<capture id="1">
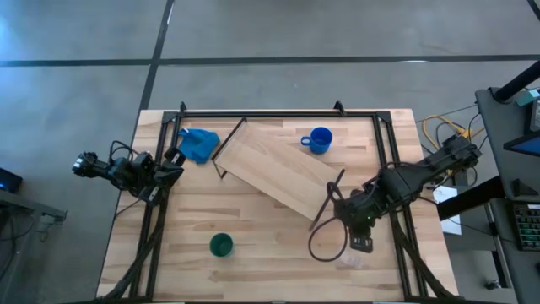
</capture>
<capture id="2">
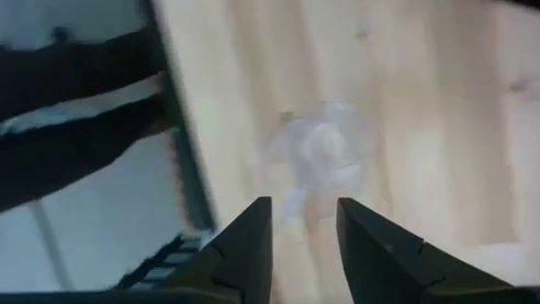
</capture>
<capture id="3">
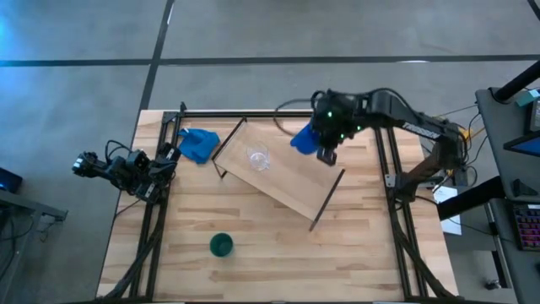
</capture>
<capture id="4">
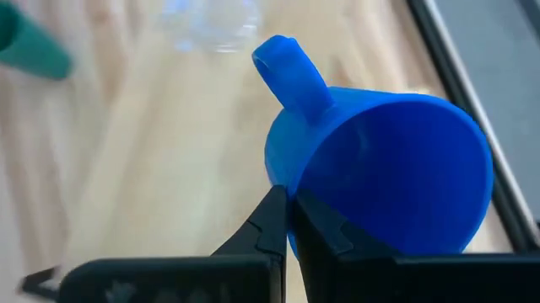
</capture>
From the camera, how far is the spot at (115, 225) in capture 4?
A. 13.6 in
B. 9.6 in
B. 9.6 in
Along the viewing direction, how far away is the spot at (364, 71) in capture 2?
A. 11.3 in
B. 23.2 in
A. 11.3 in
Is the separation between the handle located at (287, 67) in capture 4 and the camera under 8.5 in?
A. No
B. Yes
B. Yes
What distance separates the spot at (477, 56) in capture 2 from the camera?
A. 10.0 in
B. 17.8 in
A. 10.0 in
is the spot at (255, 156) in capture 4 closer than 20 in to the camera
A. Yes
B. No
A. Yes
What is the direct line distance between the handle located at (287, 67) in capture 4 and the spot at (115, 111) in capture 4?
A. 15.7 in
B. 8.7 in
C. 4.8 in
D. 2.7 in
B. 8.7 in
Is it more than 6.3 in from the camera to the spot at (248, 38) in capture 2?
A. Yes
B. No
A. Yes
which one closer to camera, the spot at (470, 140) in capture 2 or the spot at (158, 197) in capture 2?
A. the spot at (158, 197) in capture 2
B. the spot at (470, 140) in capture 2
B. the spot at (470, 140) in capture 2
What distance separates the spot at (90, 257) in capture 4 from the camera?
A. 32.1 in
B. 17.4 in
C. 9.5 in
C. 9.5 in
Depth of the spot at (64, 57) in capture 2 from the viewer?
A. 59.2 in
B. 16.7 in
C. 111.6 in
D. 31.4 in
D. 31.4 in
